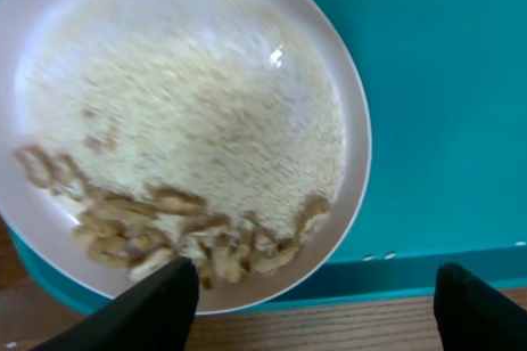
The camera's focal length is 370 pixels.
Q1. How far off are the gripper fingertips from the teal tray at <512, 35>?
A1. approximately 143 mm

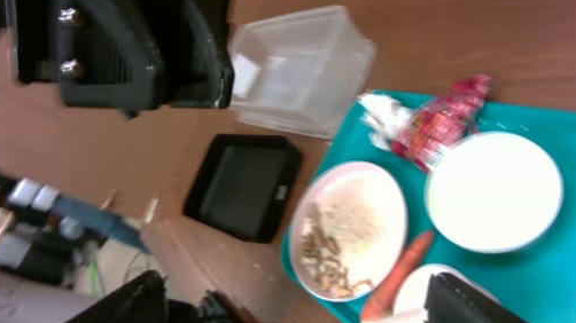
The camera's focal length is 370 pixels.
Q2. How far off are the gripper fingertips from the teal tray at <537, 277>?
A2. approximately 335 mm

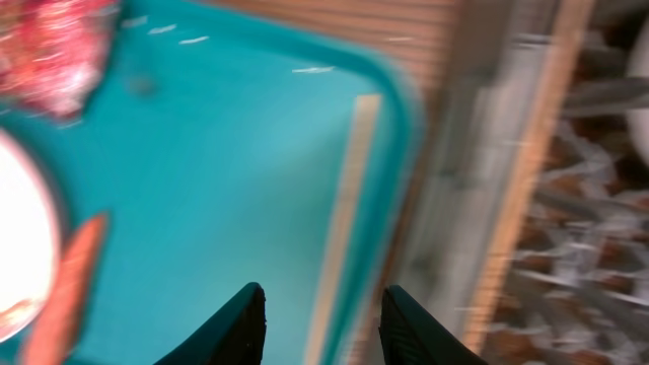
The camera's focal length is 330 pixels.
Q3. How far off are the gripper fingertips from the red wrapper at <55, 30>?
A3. approximately 248 mm

